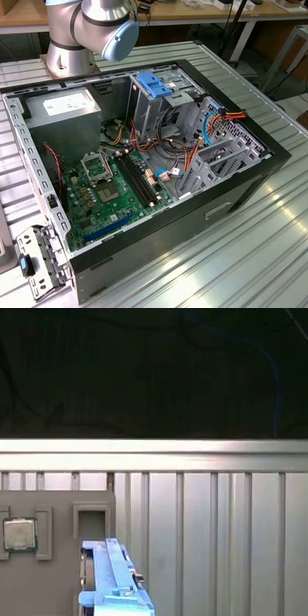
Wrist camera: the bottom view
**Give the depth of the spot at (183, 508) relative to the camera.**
Approx. 0.50m.

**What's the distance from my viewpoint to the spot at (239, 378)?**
Approx. 1.38m.

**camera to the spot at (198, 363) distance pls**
Approx. 1.36m.

